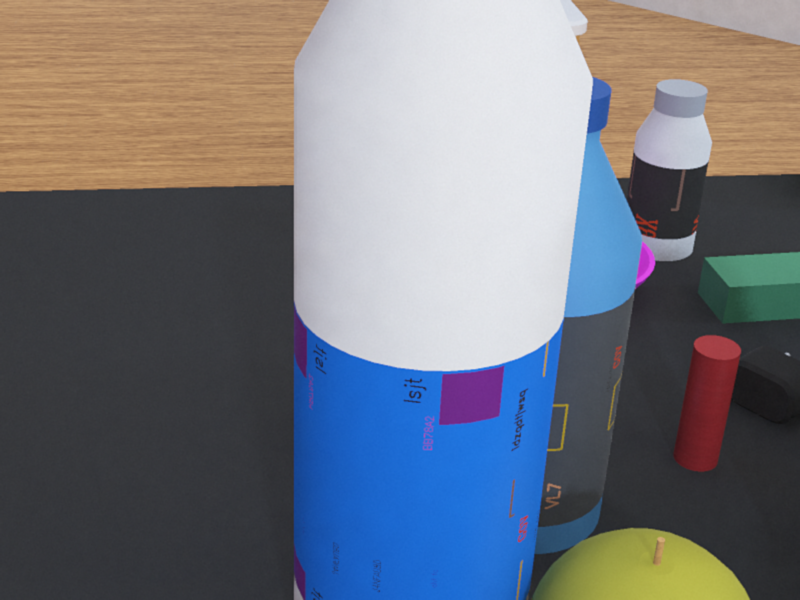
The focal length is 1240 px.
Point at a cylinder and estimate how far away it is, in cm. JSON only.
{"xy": [706, 402], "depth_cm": 56.6}
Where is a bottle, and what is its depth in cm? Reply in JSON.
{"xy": [670, 169], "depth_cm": 74.1}
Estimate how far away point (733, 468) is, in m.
0.588
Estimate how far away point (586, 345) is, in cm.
48.0
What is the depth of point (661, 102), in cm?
73.5
